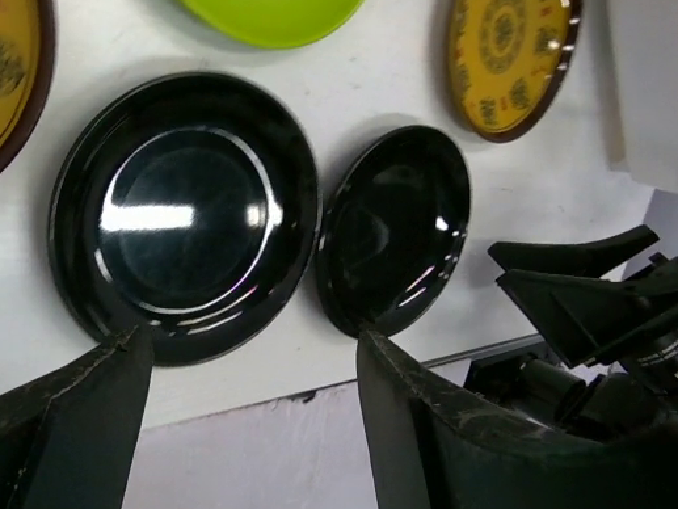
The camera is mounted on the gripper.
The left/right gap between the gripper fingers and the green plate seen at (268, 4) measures 3 millimeters right.
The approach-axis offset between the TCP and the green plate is 176 millimeters.
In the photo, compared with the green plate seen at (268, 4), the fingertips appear lower.
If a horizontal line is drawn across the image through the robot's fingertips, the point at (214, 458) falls below it.
